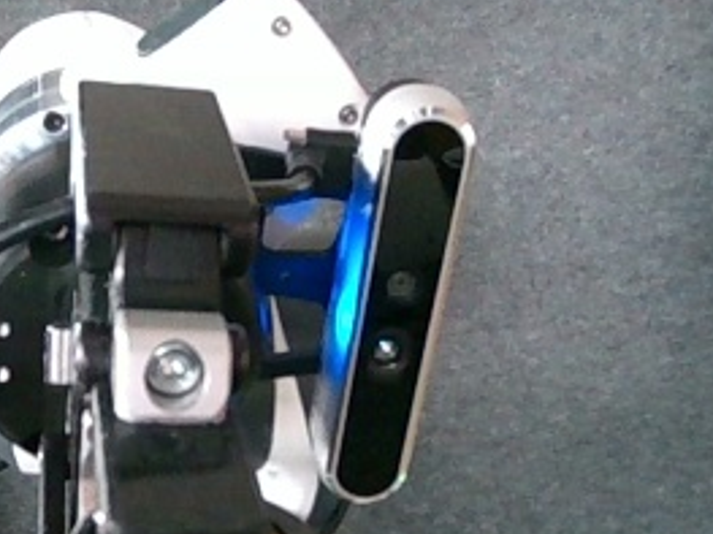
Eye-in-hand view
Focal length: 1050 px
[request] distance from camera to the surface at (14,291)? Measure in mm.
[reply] 244
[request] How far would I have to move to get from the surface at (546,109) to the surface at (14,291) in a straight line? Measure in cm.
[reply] 121.1
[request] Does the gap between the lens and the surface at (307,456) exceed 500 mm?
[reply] No.
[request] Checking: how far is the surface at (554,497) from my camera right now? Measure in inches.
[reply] 55.9
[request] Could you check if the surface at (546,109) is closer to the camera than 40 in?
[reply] No.
